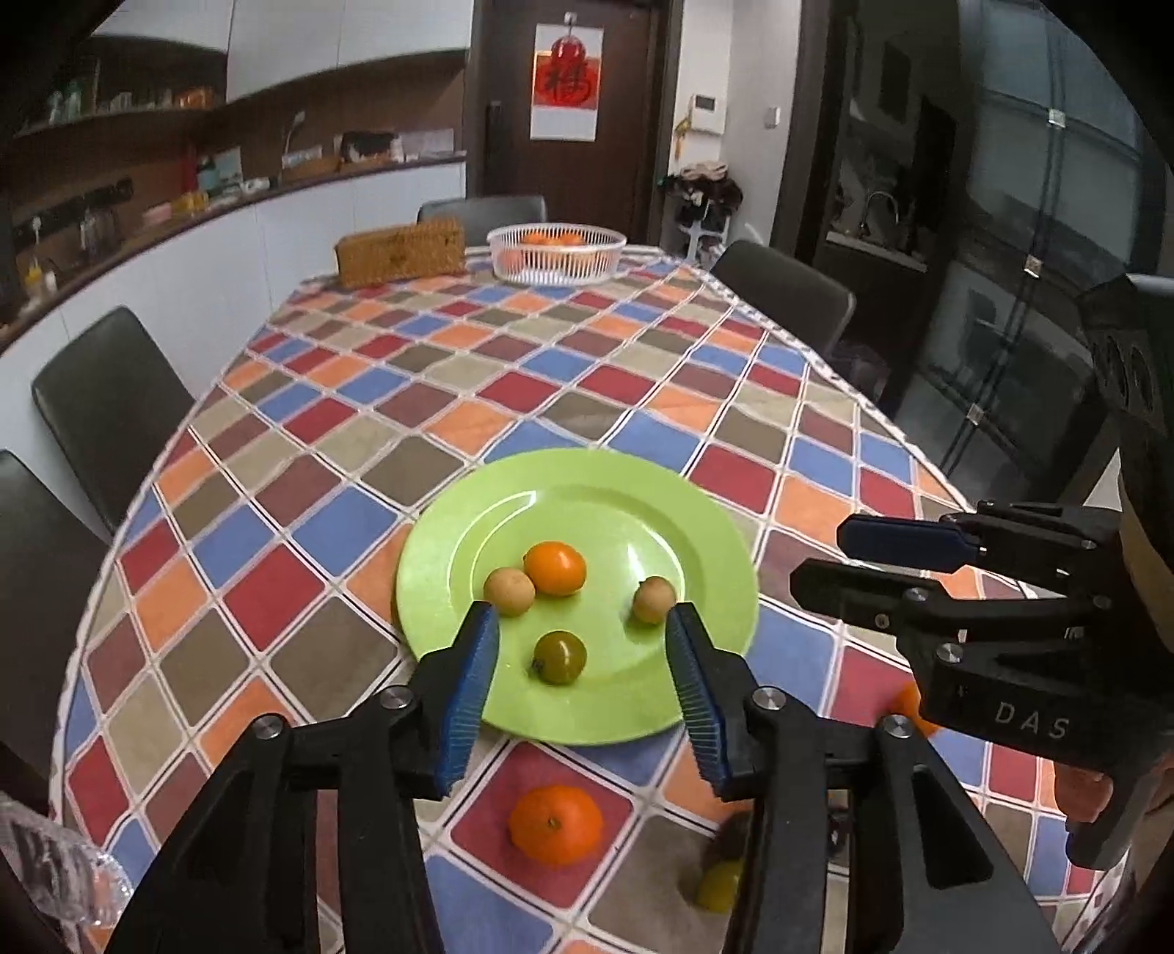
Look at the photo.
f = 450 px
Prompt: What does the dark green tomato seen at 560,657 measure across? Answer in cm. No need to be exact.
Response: About 3 centimetres, judging by the image.

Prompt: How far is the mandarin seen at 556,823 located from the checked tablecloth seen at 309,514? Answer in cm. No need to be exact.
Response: ~29 centimetres

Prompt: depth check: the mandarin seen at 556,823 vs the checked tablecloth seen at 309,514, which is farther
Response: The farther one is the checked tablecloth.

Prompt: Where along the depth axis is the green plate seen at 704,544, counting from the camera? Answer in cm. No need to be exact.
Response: Close to 29 centimetres.

